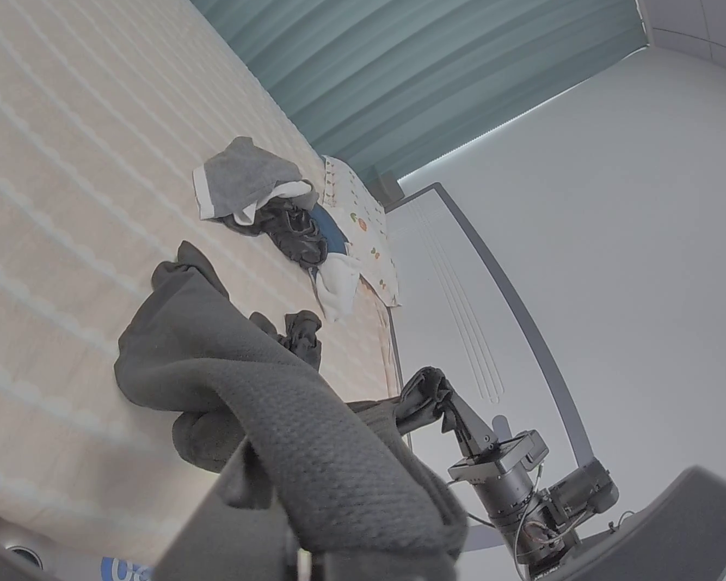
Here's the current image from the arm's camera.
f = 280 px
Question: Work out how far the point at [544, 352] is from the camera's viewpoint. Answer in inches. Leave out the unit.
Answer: 29.0

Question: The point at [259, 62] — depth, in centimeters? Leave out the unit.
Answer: 115.4

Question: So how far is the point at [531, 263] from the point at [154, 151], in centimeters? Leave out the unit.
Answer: 109.6

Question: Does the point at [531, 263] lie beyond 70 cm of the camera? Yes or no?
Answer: Yes.

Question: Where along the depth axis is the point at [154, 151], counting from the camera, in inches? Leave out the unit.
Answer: 13.1

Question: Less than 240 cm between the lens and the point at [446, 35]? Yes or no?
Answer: Yes.

